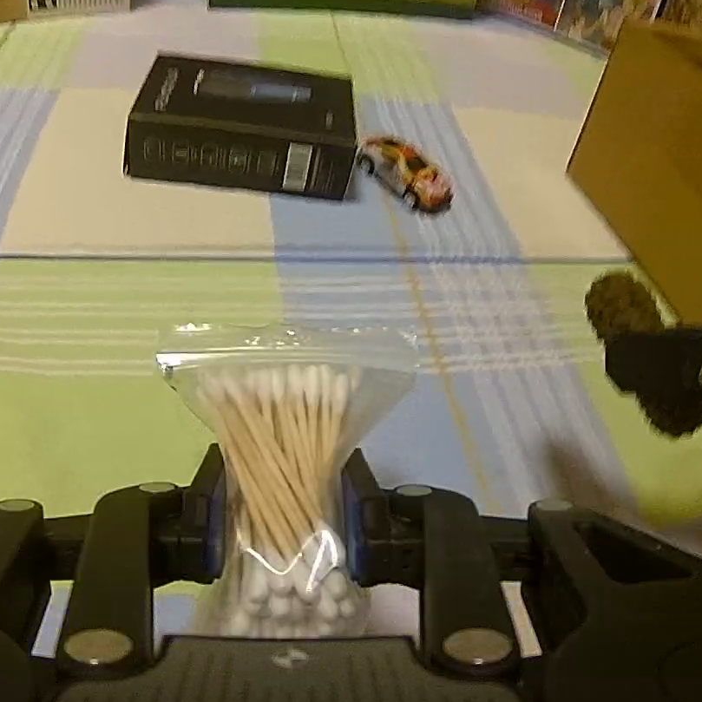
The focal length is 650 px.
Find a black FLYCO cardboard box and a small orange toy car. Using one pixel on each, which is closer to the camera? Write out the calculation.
Black FLYCO cardboard box: at (259, 127), depth ≈ 33.8 cm
Small orange toy car: at (390, 159), depth ≈ 38.2 cm
Compare the depths: 33.8 < 38.2
Closer: black FLYCO cardboard box
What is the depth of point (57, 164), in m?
0.37
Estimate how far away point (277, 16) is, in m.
0.55
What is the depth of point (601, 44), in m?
0.61
